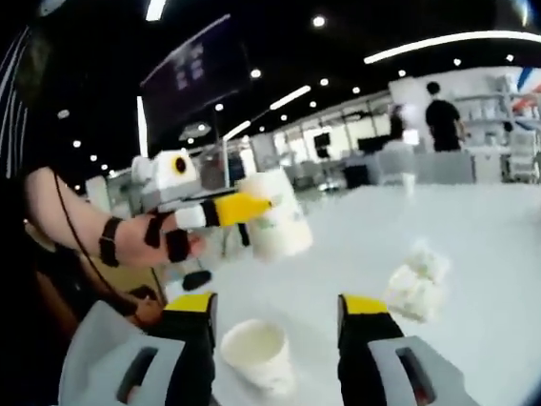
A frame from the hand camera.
[request] Looking at this photo, what's the depth of pixel (395, 148)?
[reply] 1.936 m
[request] What's the 3D distance pixel (292, 264) to pixel (269, 318)?
[reply] 0.206 m
[request] Quick one: depth of pixel (284, 150)?
[reply] 5.640 m
[request] What's the depth of pixel (415, 94) in this frame?
[reply] 3.322 m
[request] depth of pixel (319, 291)
[reply] 0.378 m
[request] Assess if pixel (269, 318) is at a larger distance from the camera than pixel (292, 264). Answer yes or no.
[reply] No
[request] Is distance camera to pixel (397, 204) smaller than 0.3 m? Answer yes or no.
[reply] No
